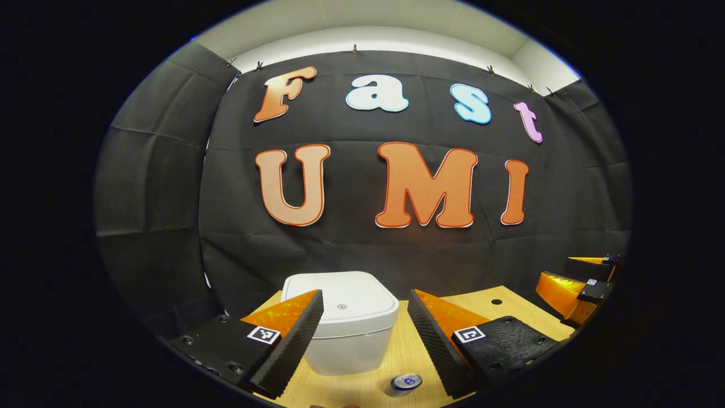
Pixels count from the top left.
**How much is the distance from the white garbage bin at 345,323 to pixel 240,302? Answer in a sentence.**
The segment joining the white garbage bin at 345,323 and pixel 240,302 has a length of 0.822m.

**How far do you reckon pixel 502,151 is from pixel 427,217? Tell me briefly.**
The distance separating pixel 502,151 and pixel 427,217 is roughly 0.481m.

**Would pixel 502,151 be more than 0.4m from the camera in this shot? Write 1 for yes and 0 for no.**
1

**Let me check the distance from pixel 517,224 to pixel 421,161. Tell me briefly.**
The real-world distance between pixel 517,224 and pixel 421,161 is approximately 0.578m.

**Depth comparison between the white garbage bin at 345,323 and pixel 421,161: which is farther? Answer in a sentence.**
Of the white garbage bin at 345,323 and pixel 421,161, the camera is farther from pixel 421,161.

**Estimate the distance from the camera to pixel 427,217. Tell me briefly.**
The image puts pixel 427,217 at a depth of 0.610m.

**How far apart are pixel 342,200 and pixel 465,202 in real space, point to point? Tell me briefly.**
The distance from pixel 342,200 to pixel 465,202 is 0.451m.

